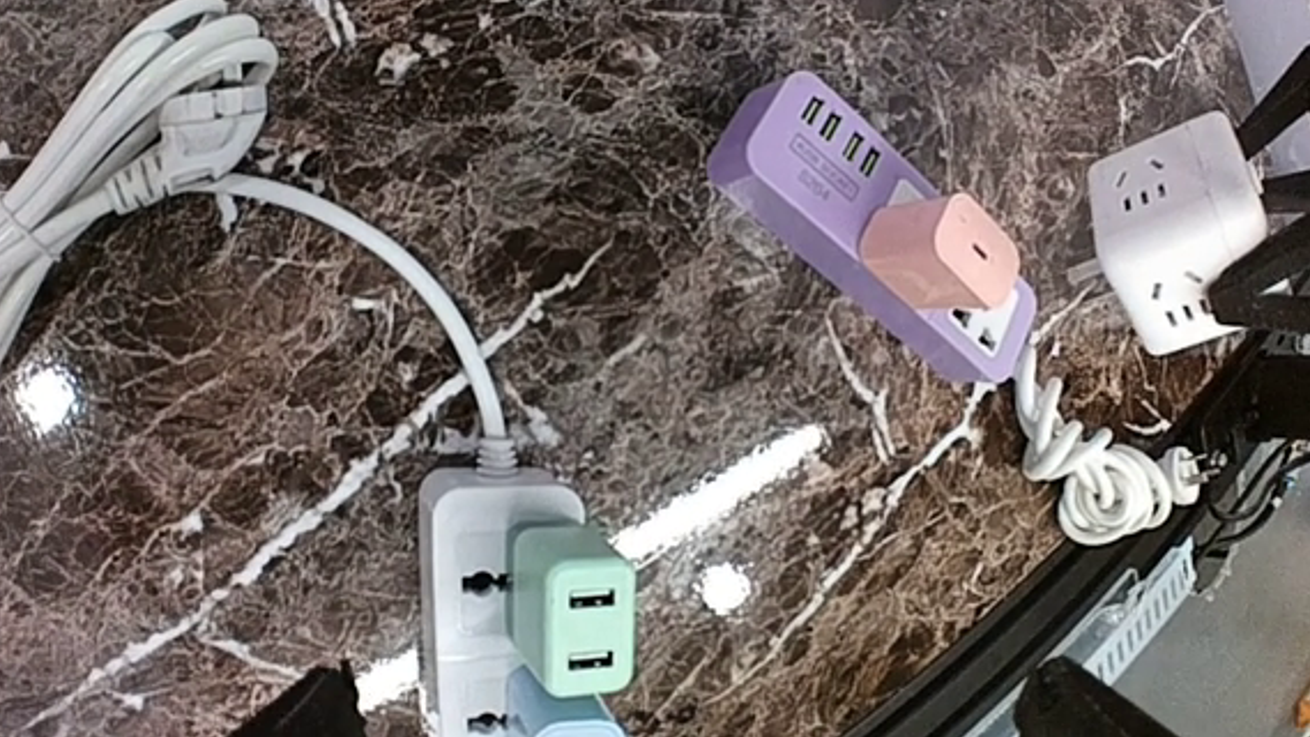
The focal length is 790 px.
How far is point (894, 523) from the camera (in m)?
0.334
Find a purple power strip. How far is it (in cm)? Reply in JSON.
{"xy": [802, 162], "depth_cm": 28.1}
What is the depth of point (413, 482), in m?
0.249
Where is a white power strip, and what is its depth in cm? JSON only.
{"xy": [468, 507], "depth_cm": 22.6}
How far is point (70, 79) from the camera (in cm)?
20.0
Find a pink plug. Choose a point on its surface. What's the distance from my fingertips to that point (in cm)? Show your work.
Where the fingertips would meet: at (701, 720), depth ≈ 9.2 cm
Pink plug: at (935, 252), depth ≈ 25.3 cm
Ahead = object depth - fingertip depth = 25.3 - 9.2 = 16.1 cm
Right of the fingertips ≈ 8.1 cm
Down from the fingertips ≈ -7.0 cm
Straight-line distance = √(ahead² + right² + down²) = √(16.1² + 8.1² + (-7.0)²) = 19.3 cm
